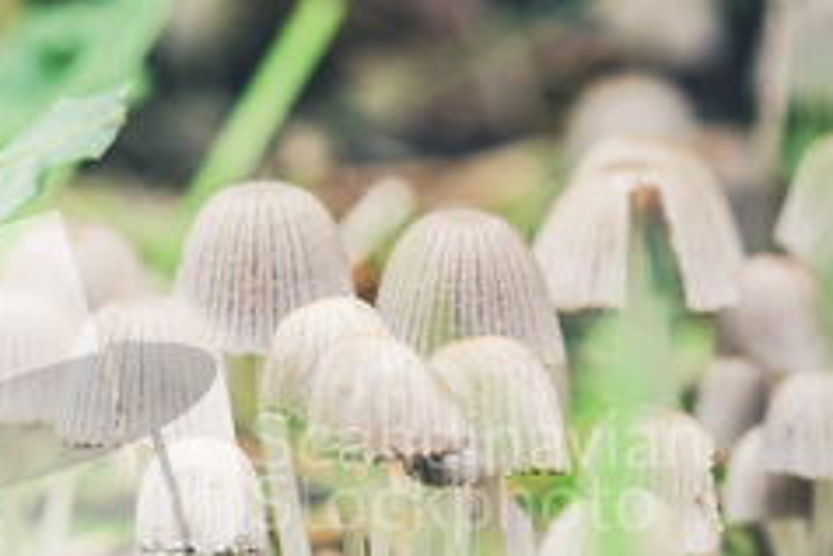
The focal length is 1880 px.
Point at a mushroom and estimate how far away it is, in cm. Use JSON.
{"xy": [208, 526], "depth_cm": 10.3}
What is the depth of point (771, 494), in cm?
13.0
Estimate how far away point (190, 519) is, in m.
0.103
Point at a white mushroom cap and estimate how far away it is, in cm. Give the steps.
Location: (607, 225)
Edge pixels: (537, 239), (733, 218)
Size in pixels = sqrt((733 - 537)^2 + (239 - 218)^2) = 197 px
Actual size ≈ 1.3 cm
Distance from the camera = focal length * actual size / size in pixels = 1880 * 1.3 / 197 = 12.4 cm
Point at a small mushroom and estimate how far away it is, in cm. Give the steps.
Location: (467, 284)
Edge pixels: (390, 260), (558, 323)
Size in pixels = sqrt((558 - 390)^2 + (323 - 260)^2) = 179 px
Actual size ≈ 1.1 cm
Distance from the camera = focal length * actual size / size in pixels = 1880 * 1.1 / 179 = 11.6 cm
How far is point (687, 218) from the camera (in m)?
0.129
